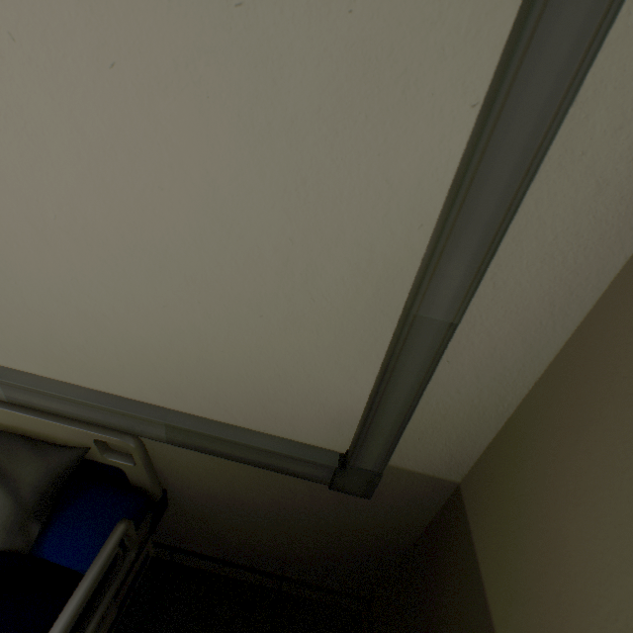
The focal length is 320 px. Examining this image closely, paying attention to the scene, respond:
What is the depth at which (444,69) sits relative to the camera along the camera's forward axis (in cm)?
45

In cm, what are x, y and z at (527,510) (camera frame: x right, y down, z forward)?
(42, 39, 63)

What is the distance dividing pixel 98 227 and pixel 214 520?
1.14m

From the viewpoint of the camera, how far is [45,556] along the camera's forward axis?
881 millimetres

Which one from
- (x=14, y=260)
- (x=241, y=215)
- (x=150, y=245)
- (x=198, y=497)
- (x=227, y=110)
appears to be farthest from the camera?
(x=198, y=497)

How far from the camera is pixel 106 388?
36.4 inches

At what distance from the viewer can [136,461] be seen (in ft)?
3.33

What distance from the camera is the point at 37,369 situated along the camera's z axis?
930mm

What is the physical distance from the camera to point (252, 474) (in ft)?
3.39

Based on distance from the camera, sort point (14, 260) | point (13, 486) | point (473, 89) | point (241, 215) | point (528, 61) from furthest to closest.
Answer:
point (13, 486), point (14, 260), point (241, 215), point (473, 89), point (528, 61)

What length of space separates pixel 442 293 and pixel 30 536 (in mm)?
1254

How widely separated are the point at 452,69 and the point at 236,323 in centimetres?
60

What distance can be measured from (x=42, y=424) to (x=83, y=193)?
79 centimetres

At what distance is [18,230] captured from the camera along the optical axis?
699mm

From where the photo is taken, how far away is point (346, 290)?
651 millimetres

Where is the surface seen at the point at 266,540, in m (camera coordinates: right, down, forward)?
(-0.20, 0.88, 1.25)

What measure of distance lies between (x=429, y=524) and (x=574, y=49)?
1.18 meters

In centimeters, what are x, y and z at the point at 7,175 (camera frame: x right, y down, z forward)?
(-62, -28, 64)

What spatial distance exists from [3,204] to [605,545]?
125cm

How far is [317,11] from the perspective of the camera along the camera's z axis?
442 millimetres

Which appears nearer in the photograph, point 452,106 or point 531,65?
point 531,65

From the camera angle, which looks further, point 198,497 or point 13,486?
point 198,497

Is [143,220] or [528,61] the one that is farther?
[143,220]
